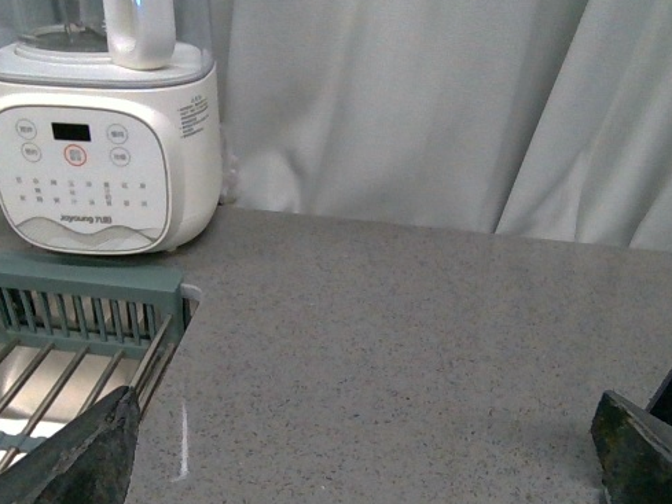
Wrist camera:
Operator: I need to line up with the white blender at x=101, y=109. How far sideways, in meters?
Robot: Best guess: 0.177 meters left.
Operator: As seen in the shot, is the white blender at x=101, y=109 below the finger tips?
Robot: No.
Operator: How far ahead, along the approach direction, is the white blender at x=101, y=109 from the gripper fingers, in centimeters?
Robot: 37.9 centimeters along the approach axis.
